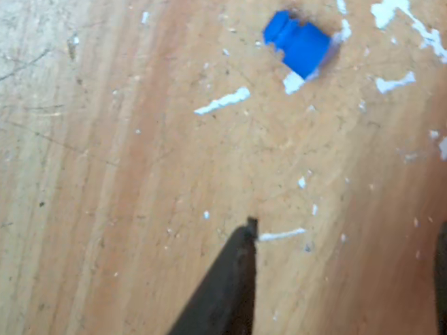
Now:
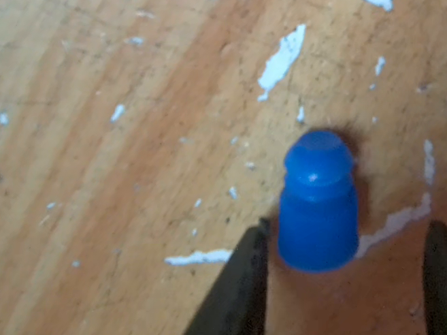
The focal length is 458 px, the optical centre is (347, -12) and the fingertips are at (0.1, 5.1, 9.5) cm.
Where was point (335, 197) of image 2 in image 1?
[299, 40]
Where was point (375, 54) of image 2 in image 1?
out of view
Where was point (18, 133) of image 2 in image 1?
[86, 47]
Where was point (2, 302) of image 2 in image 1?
[95, 174]
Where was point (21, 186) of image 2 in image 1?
[94, 84]
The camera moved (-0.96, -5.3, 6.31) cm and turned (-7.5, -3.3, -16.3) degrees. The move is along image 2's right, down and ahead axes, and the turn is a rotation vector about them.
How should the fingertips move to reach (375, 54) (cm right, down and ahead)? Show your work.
Same point in image 1: out of view, so can't triangulate
Depth ≈ 9.4 cm
Right of the camera = (x - centre x) · depth / focal length = (375 - 347) · 9.4 / 458 = 0.6 cm
Down from the camera = (y - centre y) · depth / focal length = (54 - (-12)) · 9.4 / 458 = 1.4 cm
From the fingertips = (right, down, depth) - fingertips = (0.6, 1.4, 9.4) - (0.1, 5.1, 9.5) = (0.5, -3.7, -0.1) cm
Would the fingertips close on that exact spot? no
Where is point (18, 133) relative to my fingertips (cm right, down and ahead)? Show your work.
Same point in image 1: (86, 47)
Lens distortion: small
Corrected for the turn = (86, 47) rotated by (7.5, 3.3, 16.3) degrees = (122, -83)
Parallax in y = -83 - 133 = -216 px
Pixels from centre = -83 - (-12) = -71 px
Depth = (focal length · move down - pixels from centre · move ahead) / parallax = (458 · (-5.3) - (-71) · 6.31) / (-216) = (-2427.4 - (-448.01)) / (-216) = -1979.39 / (-216) = 9.2 cm
Right of the camera ≈ -6.6 cm
Down from the camera ≈ 2.7 cm
From the fingertips = (right, down, depth) - fingertips = (-6.6, 2.7, 9.2) - (0.1, 5.1, 9.5) = (-6.7, -2.4, -0.3) cm
Would the fingertips close on that exact spot? no
